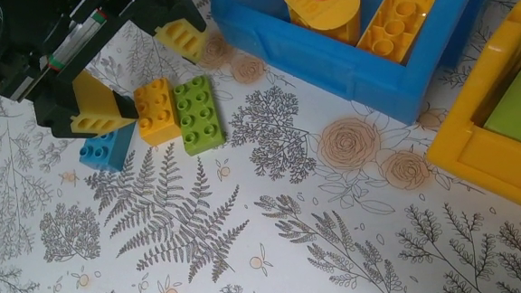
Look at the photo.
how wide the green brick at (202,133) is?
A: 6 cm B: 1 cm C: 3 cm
C
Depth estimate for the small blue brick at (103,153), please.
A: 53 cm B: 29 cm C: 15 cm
B
